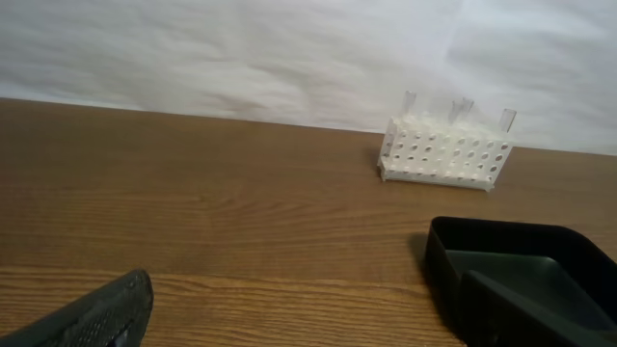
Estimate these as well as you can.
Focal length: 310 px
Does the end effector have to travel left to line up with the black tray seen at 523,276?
no

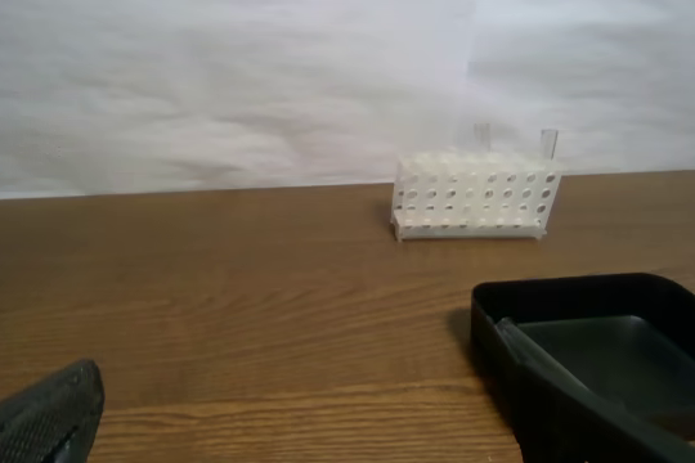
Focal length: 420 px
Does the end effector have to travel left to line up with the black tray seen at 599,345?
no

